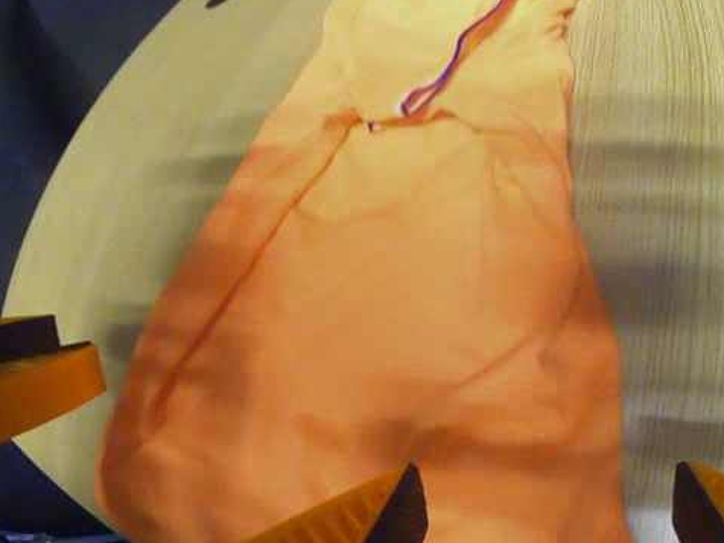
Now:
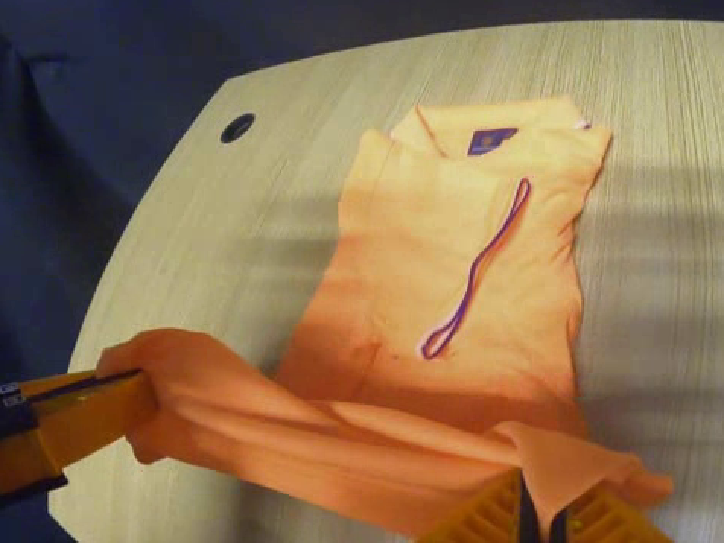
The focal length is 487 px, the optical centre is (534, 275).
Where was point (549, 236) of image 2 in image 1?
[541, 18]
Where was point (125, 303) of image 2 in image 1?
[82, 176]
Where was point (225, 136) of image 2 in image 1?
[210, 3]
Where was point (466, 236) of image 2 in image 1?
[455, 22]
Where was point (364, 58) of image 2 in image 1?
out of view
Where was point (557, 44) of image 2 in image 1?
out of view
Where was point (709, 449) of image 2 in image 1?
out of view
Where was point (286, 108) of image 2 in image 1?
out of view
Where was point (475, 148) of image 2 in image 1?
out of view
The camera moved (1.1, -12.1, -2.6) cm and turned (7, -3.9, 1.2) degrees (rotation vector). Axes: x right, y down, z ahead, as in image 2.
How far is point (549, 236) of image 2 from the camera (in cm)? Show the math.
In image 1: (541, 18)
Lens distortion: too large to triangulate
Depth by eye: about 32.3 cm
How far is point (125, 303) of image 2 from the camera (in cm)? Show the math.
In image 1: (82, 176)
Lens distortion: too large to triangulate
Depth by eye: about 41.7 cm
